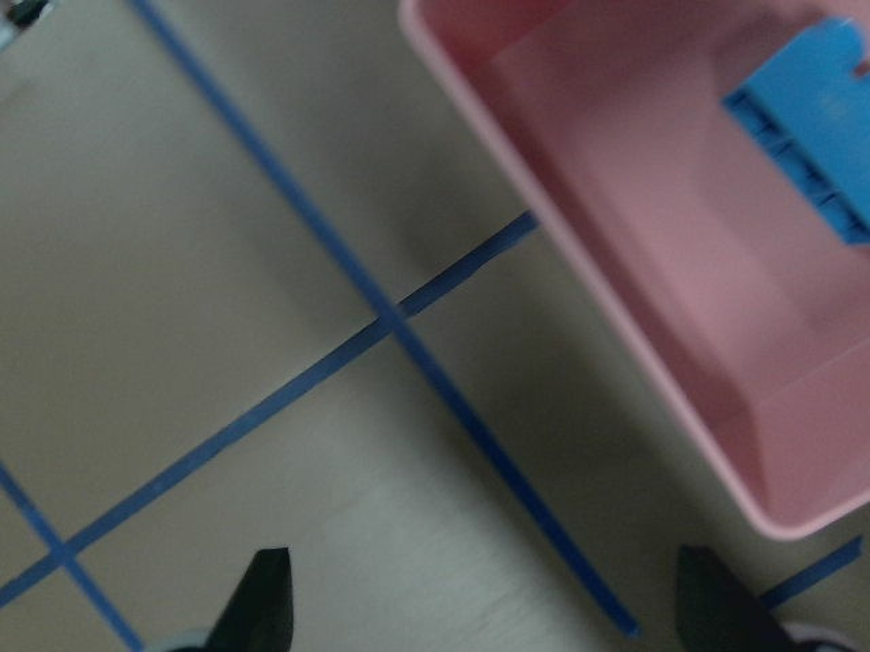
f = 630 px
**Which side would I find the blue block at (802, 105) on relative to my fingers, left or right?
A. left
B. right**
B.

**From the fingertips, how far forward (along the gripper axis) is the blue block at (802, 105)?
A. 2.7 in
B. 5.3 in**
B.

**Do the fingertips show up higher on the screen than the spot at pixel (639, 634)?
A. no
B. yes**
B.

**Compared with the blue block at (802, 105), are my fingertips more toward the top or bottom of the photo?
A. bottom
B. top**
A.

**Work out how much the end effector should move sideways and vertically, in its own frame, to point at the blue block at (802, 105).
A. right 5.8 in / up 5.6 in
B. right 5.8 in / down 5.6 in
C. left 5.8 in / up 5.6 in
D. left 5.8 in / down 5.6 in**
A.

